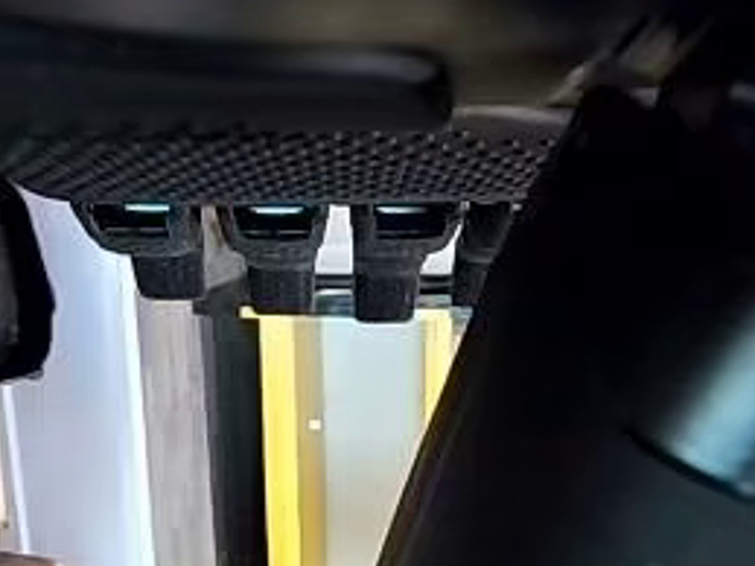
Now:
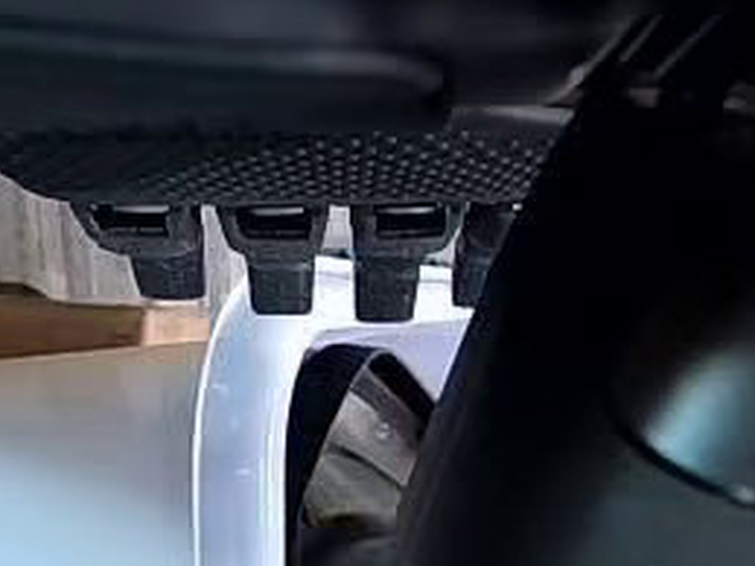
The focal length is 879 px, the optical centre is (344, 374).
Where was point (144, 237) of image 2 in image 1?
on the gripper
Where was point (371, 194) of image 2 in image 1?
on the gripper
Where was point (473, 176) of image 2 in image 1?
on the gripper
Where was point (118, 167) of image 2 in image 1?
on the gripper
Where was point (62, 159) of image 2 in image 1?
on the gripper
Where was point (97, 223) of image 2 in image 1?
on the gripper
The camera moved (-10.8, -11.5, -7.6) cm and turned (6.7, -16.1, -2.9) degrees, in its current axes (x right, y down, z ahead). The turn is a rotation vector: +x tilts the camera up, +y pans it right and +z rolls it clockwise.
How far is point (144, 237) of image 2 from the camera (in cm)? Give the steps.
Same point in image 1: it moves with the camera, so can't triangulate
Depth: about 12.1 cm
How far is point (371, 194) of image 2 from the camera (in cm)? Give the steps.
Same point in image 1: it moves with the camera, so can't triangulate
Depth: about 8.9 cm
